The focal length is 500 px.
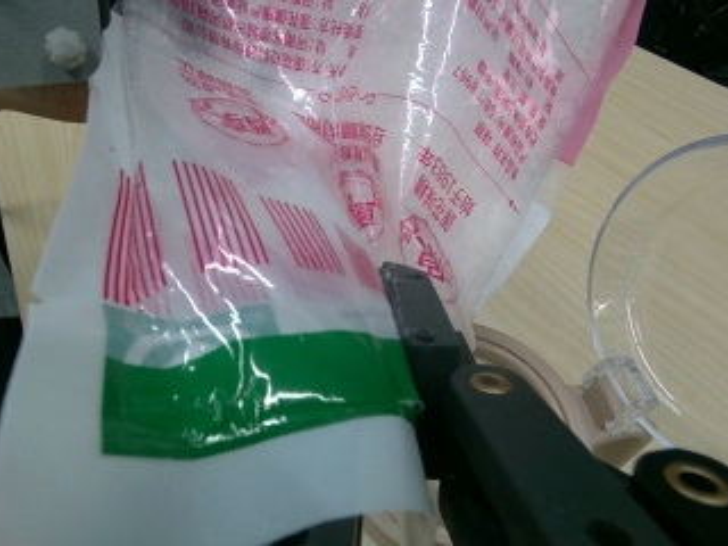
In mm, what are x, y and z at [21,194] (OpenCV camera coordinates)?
(-259, -59, 357)

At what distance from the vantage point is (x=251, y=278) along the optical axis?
78 millimetres

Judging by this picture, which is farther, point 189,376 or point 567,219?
point 567,219

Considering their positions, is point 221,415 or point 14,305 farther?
point 14,305

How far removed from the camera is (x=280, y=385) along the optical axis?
0.067 meters

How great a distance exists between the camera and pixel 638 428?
0.148 meters

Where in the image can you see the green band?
[253,385]

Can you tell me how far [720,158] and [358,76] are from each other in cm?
9.2

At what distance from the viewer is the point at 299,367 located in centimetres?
7.0

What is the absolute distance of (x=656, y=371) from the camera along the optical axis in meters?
0.276

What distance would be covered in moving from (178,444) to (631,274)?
142 mm

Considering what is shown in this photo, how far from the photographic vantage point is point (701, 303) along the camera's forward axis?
307 mm

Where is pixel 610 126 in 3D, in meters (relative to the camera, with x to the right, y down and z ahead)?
(0.207, -0.123, 0.426)

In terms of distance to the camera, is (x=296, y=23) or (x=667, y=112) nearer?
(x=296, y=23)

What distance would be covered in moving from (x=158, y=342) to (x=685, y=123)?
1.605 ft

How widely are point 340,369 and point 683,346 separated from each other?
28.3cm

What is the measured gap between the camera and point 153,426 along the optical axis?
60mm

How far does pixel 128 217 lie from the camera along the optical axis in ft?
0.253
